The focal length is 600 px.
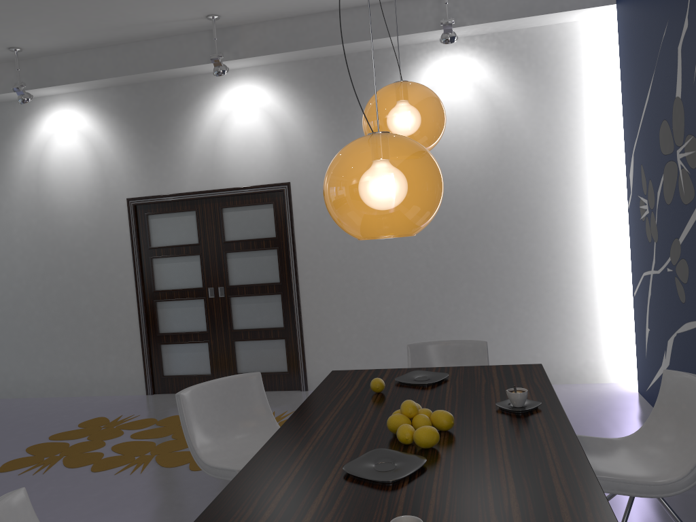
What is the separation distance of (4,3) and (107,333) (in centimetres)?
325

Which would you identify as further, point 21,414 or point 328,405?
point 21,414

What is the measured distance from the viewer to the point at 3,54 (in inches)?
228

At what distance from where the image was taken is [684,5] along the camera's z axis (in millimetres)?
3435

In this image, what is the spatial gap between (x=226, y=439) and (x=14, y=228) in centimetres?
464

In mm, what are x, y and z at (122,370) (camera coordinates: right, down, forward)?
(-2376, 1150, 6357)

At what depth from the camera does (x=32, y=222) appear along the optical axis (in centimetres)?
645

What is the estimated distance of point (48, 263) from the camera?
645 centimetres

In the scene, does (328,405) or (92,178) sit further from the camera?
(92,178)

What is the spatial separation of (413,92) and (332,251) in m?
3.46

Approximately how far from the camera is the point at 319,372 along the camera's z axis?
5.92 meters

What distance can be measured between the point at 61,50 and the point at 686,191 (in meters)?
5.52

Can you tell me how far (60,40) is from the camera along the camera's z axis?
18.2ft

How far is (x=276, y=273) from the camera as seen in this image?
236 inches

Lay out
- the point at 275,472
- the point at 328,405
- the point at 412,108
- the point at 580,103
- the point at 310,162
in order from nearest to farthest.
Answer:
the point at 275,472 < the point at 412,108 < the point at 328,405 < the point at 580,103 < the point at 310,162

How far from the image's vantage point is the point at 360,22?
5.31m

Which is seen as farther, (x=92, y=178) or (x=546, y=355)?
(x=92, y=178)

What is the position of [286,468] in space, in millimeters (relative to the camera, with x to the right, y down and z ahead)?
(-205, 693, 2013)

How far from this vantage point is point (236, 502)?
5.86 ft

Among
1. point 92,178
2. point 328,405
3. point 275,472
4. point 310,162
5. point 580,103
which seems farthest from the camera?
point 92,178

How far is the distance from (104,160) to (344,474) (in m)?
5.27

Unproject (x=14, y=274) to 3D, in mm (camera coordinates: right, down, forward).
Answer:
(-3618, 151, 6542)

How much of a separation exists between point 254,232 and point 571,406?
3.30 metres
